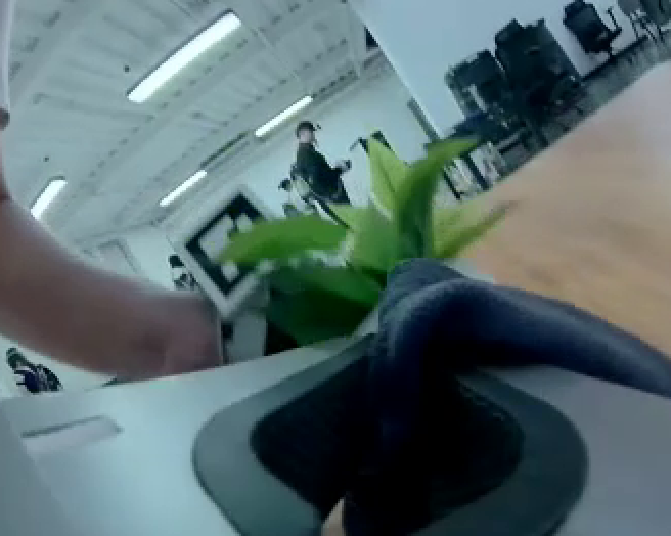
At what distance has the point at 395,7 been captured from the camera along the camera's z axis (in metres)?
2.56

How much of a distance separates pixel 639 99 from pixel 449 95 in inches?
115.03

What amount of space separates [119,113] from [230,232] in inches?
153.91

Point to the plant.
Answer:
(373, 221)

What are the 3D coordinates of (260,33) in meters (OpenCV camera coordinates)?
(-0.953, -2.490, 2.804)

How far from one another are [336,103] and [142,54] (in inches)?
113.18

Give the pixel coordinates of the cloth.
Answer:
[440, 354]

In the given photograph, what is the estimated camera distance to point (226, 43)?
2.80 m

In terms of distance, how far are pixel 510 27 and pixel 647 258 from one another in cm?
329.1

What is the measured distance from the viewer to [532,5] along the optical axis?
246.7cm

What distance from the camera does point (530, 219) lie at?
15.30 inches

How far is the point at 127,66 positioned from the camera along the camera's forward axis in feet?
7.48

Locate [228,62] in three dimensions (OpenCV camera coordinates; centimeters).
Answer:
(-135.7, -226.7, 305.8)

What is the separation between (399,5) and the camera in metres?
2.55

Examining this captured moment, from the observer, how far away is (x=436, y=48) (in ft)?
8.78

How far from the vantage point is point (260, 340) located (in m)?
0.19

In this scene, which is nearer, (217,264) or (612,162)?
(217,264)

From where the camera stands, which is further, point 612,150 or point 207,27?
point 207,27
